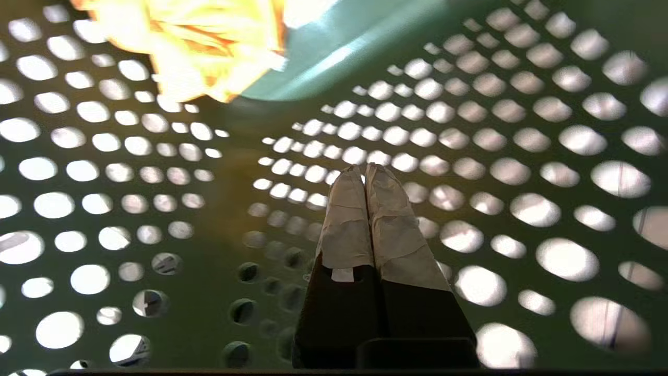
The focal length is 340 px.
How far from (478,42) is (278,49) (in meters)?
0.155

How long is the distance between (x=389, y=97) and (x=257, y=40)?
0.377 ft

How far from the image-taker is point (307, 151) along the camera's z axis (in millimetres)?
302

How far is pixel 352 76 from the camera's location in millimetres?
315

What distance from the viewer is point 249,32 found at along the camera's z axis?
25.9cm

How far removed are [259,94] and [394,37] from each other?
138 mm

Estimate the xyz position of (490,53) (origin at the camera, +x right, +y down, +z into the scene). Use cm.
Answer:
(11.1, -9.6, 23.9)

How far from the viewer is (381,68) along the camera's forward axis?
0.299 m

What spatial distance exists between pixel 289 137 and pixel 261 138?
0.101ft

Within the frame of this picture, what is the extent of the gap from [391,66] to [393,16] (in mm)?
40

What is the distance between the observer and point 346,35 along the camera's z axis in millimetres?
295

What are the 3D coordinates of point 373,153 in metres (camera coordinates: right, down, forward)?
(0.029, -0.026, 0.253)

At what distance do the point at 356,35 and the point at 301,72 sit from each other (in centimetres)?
6.0

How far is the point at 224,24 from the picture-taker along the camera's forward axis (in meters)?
0.252

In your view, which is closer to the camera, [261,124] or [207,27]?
[207,27]

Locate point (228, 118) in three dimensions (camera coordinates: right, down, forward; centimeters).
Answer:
(-10.3, -6.7, 32.7)

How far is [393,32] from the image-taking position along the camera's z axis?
0.292 metres

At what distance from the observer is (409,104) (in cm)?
25.9

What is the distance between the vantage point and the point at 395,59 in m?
0.294
